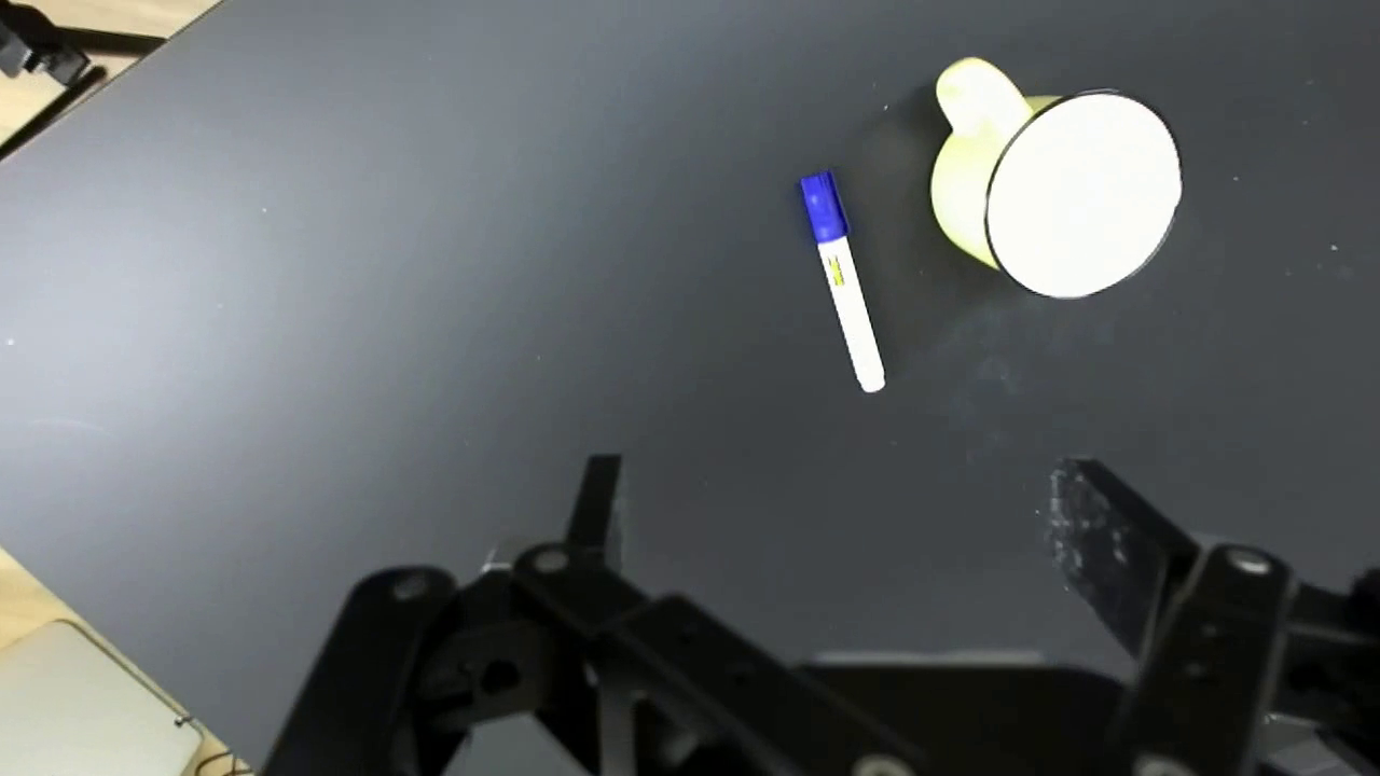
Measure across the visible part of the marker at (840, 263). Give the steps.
Actual size ≈ 13.2 cm
Edge pixels: (815, 175), (876, 390)
Apparent size = √((876 − 815)² + (390 − 175)²) = 223 px
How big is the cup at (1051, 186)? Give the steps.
Actual size ≈ 11.5 cm
Edge pixels: (937, 160), (1174, 215)
Apparent size = √((1174 − 937)² + (215 − 160)²) = 243 px
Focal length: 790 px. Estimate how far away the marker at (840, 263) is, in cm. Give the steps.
Distance from the camera = focal length × actual size ÷ apparent size = 790 × 13.2 ÷ 223 = 46.8 cm
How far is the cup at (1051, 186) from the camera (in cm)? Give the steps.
Distance from the camera = focal length × actual size ÷ apparent size = 790 × 11.5 ÷ 243 = 37.4 cm
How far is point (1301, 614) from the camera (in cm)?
11.1
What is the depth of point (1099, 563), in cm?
14.0
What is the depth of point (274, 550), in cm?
48.7
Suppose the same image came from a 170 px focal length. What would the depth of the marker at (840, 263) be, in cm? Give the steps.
Distance from the camera = focal length × actual size ÷ apparent size = 170 × 13.2 ÷ 223 = 10.1 cm
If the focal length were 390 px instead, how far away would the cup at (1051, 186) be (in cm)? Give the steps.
Distance from the camera = focal length × actual size ÷ apparent size = 390 × 11.5 ÷ 243 = 18.5 cm
